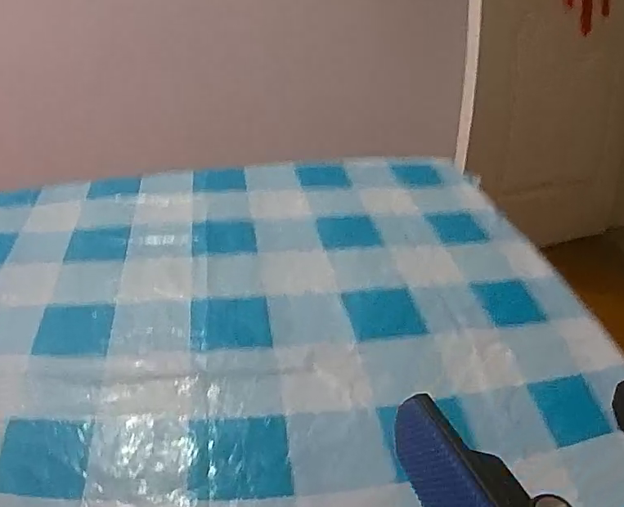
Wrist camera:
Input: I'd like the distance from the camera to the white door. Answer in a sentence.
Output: The white door sits about 43.1 inches away.
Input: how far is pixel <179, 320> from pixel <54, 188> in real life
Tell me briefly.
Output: About 10.8 inches apart.
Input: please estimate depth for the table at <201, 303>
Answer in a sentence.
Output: It's 14.4 inches away.
